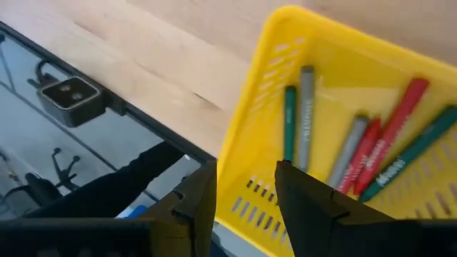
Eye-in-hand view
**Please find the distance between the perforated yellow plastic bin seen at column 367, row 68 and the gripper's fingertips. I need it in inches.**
Approximately 4 in

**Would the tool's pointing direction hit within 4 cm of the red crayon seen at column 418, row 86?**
No

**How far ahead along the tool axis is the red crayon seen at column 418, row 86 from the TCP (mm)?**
Approximately 24 mm

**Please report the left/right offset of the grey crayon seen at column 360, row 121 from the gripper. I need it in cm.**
Right: 7 cm

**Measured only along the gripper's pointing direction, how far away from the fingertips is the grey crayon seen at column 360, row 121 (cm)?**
Approximately 4 cm

